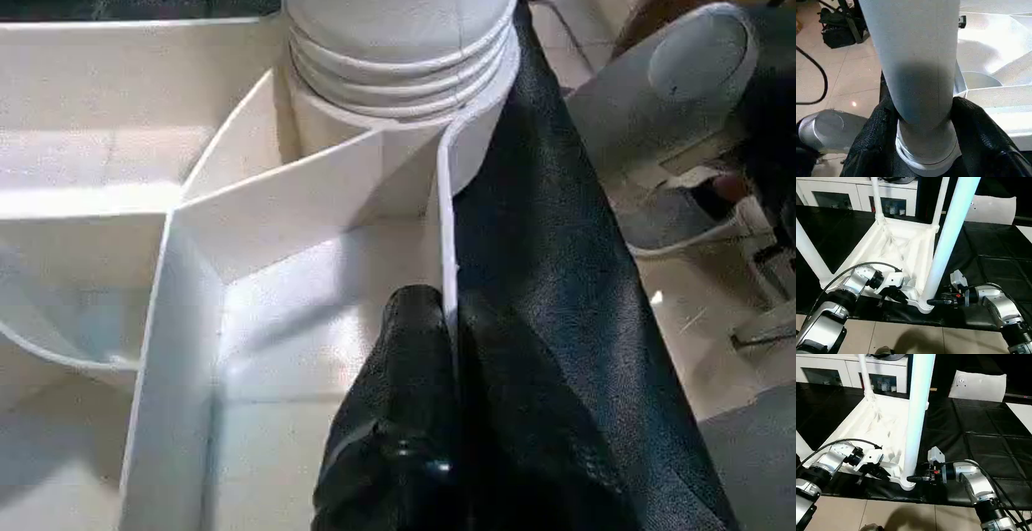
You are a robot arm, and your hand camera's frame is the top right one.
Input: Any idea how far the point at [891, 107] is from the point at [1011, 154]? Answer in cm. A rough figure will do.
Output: roughly 6 cm
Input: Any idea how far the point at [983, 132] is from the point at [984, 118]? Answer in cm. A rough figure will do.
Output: roughly 1 cm
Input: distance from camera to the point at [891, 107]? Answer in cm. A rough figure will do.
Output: roughly 9 cm
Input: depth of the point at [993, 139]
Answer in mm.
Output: roughly 65 mm
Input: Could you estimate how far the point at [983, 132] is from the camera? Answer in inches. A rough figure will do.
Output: roughly 3 in
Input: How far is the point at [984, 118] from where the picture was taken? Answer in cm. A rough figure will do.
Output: roughly 8 cm
